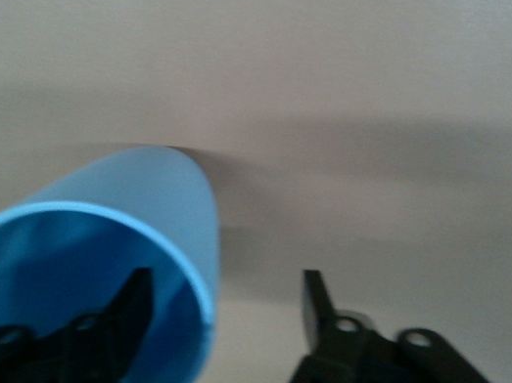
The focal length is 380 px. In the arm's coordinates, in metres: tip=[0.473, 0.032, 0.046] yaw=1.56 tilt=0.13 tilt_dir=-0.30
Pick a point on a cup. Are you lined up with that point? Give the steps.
Cup: pixel (49, 260)
Going straight down, the gripper lands at: (238, 233)
Error right in the image: about -0.071 m
Error up in the image: about 0.018 m (as if seen from straight overhead; perspective puts the point's pixel below the landing spot)
Image right, in the arm's axes = (cos(yaw), sin(yaw)) = (cos(1.56), sin(1.56)) = (0.011, 1.000)
Image up, in the arm's axes = (-sin(yaw), cos(yaw)) = (-1.000, 0.011)
Move = error right * image right + error up * image up = -0.071 * (0.011, 1.000) + 0.018 * (-1.000, 0.011) = (-0.019, -0.071) m
Target = tip + move = (0.473, 0.032) + (-0.019, -0.071) = (0.454, -0.039) m
Distance to move = sqrt((-0.019)^2 + (-0.071)^2) = 0.073 m
Lined up (within 0.02 m)? 0.073 >= 0.02, so no
